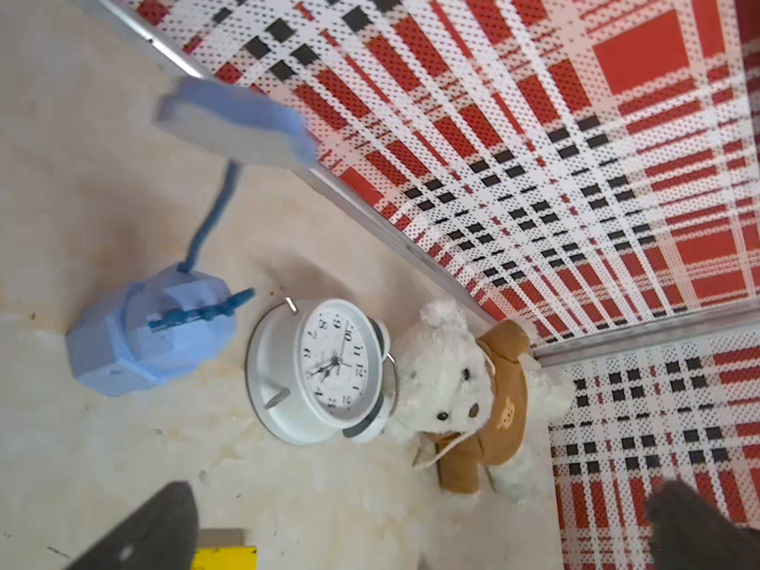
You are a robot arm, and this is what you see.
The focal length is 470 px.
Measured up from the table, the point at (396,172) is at 0.037 m.
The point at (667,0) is 0.359 m above the table.
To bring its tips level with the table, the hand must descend 0.266 m.
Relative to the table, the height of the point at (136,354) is 0.061 m.
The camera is 0.328 m above the table.
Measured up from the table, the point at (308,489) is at 0.000 m.
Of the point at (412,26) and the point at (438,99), the point at (412,26) is higher.
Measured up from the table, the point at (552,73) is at 0.254 m.
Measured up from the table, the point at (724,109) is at 0.382 m.
